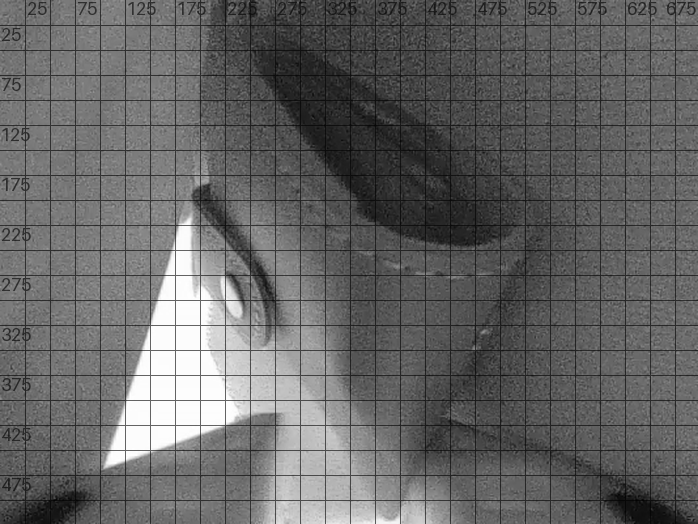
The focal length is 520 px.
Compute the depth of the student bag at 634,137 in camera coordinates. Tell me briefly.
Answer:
The camera is 5.7 cm from the student bag at 634,137.
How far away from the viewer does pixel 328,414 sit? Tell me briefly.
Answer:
I'd say 9.3 cm.
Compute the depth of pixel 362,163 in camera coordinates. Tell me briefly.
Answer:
Depth: 8.2 cm.
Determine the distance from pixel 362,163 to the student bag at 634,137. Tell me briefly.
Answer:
About 3.9 cm.
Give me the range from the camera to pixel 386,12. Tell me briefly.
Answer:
Pixel 386,12 sits about 8.0 cm away.
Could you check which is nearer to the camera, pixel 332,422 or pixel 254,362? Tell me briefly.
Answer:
Pixel 332,422 is in front.
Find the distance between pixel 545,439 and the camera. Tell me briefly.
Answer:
Around 7.8 cm.
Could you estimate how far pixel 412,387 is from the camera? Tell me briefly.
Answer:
Its depth is about 7.9 cm.
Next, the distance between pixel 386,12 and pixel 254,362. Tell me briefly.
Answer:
Best guess: 7.5 cm.
